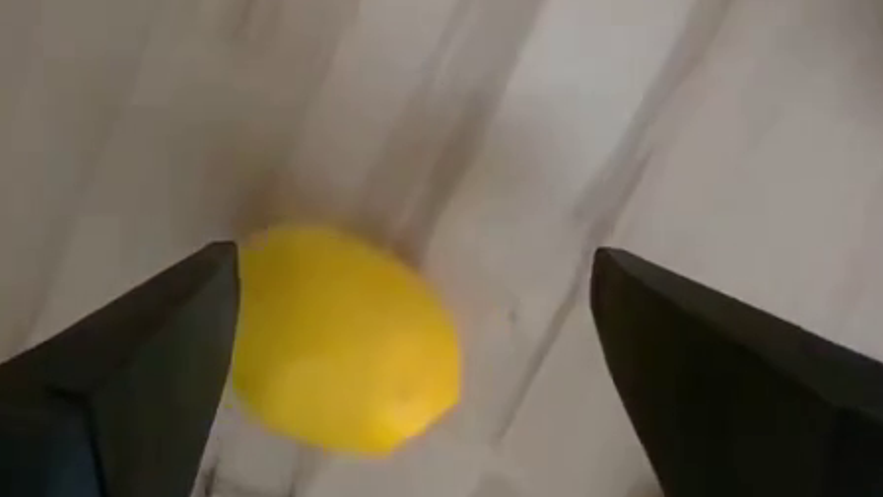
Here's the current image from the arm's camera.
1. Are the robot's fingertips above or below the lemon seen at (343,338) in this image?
above
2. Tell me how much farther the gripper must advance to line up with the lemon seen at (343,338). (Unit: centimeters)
2.1 centimeters
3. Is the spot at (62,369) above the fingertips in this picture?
no
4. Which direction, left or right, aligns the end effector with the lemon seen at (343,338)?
left
